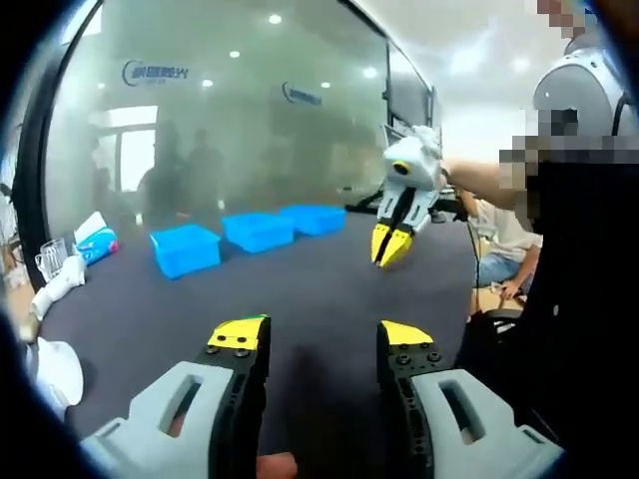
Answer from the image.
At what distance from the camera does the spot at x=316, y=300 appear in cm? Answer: 25.5 cm
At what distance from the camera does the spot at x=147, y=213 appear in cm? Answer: 45.6 cm
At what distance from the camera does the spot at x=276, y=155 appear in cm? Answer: 78.0 cm
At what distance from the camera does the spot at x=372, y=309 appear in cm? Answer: 23.5 cm
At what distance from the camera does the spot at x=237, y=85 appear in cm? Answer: 57.2 cm
